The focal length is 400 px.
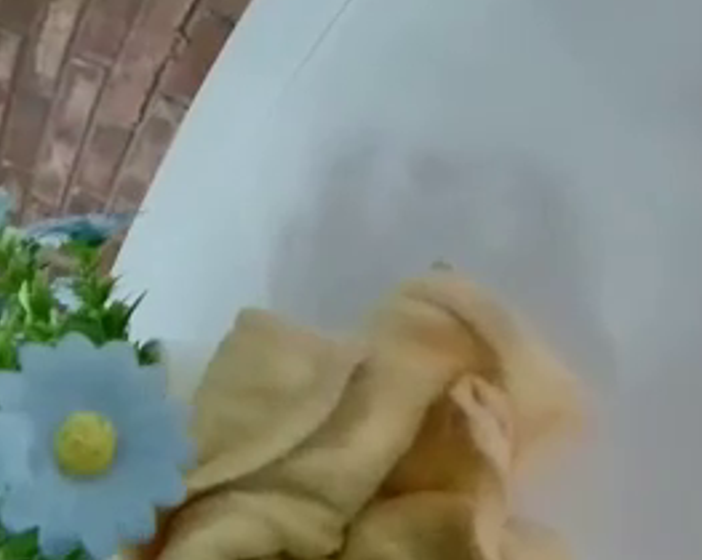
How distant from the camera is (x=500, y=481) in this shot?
0.368ft

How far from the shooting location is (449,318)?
124 millimetres

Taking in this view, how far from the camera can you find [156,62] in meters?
0.47

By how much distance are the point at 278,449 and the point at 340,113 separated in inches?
11.28

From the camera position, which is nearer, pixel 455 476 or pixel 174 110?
pixel 455 476

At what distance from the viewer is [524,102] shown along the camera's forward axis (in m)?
0.19

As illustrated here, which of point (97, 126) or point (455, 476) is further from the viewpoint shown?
point (97, 126)

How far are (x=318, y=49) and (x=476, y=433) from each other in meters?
0.41

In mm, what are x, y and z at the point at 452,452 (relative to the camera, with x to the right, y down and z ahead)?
(31, 47, 113)

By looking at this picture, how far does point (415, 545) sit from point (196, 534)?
0.198 ft

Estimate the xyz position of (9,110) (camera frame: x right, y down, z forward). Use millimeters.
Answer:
(-427, -269, 428)

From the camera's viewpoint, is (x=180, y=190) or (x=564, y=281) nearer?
(x=564, y=281)

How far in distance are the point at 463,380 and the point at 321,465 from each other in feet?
0.17

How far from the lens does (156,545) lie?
7.2 centimetres

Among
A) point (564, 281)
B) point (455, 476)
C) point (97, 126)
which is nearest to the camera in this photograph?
point (455, 476)

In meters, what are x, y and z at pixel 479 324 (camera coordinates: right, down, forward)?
(0.038, 0.012, 0.125)

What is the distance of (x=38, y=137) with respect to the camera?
18.21 inches

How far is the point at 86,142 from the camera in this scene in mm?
493

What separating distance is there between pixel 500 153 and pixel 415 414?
132 millimetres

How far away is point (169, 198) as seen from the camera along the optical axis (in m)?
0.50

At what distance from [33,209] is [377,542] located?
26.35 inches

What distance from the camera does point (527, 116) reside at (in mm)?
186

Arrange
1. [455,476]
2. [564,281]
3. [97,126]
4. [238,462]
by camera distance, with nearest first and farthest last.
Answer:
[238,462] < [455,476] < [564,281] < [97,126]
